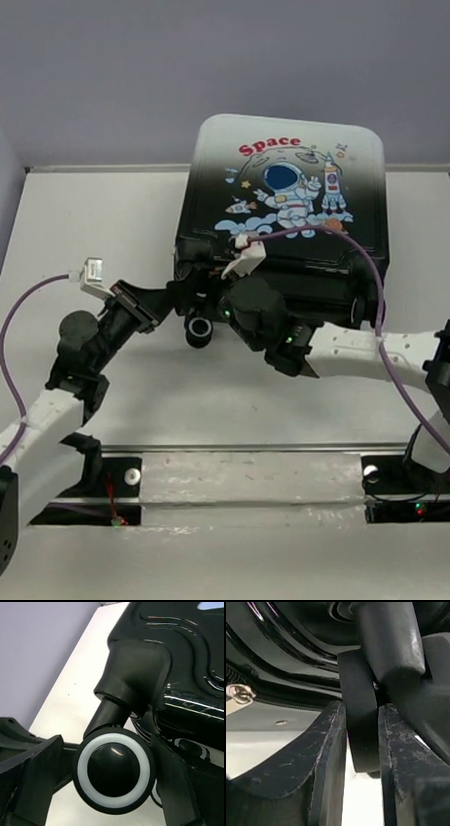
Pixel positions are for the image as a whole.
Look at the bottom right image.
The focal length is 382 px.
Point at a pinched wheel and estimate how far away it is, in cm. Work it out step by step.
Position in the image: (360, 719)
Edge pixels: (354, 652), (371, 773)
Span in pixels = sqrt((371 - 354)^2 + (773 - 652)^2) = 122 px
Real span ≈ 4.3 cm
Distance from the camera = focal length * real span / span in pixels = 382 * 4.3 / 122 = 13.5 cm
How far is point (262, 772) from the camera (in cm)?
7.9
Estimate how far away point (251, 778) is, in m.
0.076
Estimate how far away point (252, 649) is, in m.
0.143
